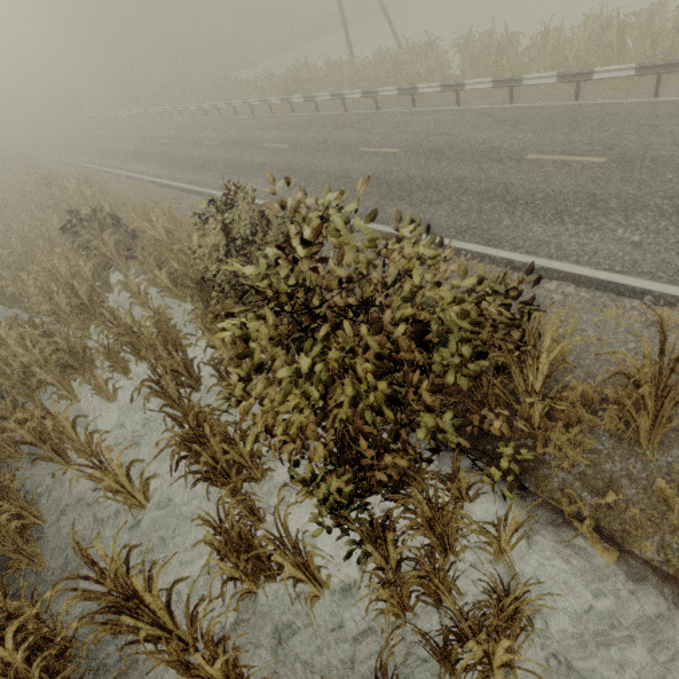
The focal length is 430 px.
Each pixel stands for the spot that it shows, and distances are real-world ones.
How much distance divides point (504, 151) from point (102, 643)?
491 inches

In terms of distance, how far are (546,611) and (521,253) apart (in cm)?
564

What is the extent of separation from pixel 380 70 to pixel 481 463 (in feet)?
59.0

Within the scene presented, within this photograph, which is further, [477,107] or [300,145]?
[300,145]

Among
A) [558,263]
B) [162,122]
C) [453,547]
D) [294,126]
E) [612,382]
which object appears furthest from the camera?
[162,122]

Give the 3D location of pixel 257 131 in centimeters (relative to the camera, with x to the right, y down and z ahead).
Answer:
(-401, -1016, 2016)

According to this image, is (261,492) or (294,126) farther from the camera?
(294,126)

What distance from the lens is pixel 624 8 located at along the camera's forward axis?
20.4 meters

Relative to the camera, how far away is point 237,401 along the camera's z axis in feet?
17.3

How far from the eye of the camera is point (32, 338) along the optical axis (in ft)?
32.7

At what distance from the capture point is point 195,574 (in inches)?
234

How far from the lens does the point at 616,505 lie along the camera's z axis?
15.8 ft

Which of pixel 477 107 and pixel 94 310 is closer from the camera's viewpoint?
pixel 94 310

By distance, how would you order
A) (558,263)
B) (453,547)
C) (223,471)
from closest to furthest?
(453,547) → (223,471) → (558,263)

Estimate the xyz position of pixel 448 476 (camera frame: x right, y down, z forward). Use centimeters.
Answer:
(119, 148, 480)

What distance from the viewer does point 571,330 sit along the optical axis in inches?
257

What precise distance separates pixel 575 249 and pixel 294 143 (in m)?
12.7

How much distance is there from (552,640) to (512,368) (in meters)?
2.70

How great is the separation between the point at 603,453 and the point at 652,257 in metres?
3.68

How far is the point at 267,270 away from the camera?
4460mm

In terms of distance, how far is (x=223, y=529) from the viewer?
475 cm
